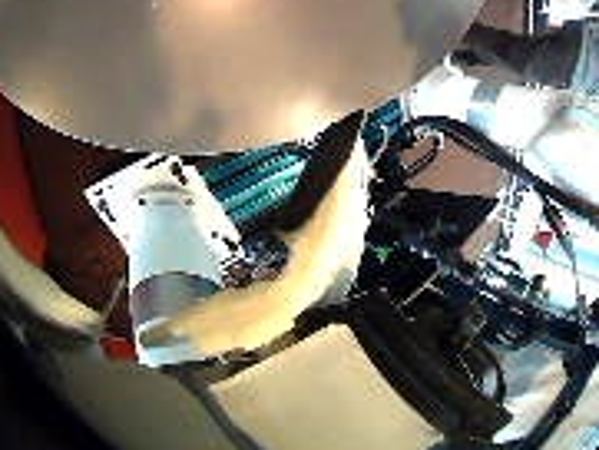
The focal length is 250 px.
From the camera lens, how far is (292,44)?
0.18 m

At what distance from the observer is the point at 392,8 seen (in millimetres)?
184

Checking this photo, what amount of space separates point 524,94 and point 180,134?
406 mm

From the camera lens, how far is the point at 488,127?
0.884 ft

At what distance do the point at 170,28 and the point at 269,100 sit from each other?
0.338 feet

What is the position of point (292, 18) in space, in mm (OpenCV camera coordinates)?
(-19, -165, 167)

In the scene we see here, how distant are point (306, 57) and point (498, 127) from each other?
27.8cm

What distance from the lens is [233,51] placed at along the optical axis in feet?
0.56

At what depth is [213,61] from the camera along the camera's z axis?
0.17 m

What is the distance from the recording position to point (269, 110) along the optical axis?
21.8cm

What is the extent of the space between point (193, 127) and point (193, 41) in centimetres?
6.8

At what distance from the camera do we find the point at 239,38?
0.546 feet

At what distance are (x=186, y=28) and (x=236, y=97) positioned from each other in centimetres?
6.9

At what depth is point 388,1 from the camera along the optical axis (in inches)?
7.01

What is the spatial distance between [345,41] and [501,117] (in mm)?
242

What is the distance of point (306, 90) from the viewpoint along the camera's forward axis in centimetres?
21.8

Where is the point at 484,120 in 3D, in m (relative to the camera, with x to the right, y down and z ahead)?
(0.258, -0.125, 0.270)

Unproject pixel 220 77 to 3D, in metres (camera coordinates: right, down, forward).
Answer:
(-0.071, -0.106, 0.183)
